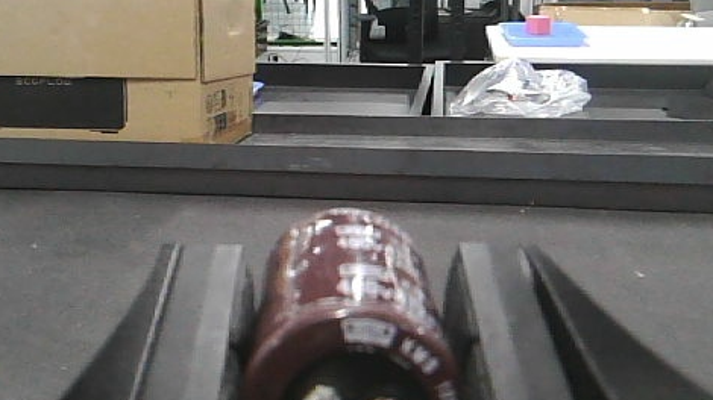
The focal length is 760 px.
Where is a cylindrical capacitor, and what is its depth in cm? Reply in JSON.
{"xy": [349, 308], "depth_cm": 9.8}
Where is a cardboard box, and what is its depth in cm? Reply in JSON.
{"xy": [70, 59], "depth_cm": 103.3}
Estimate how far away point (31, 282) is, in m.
0.81
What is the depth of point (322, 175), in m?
1.00
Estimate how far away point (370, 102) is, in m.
1.70
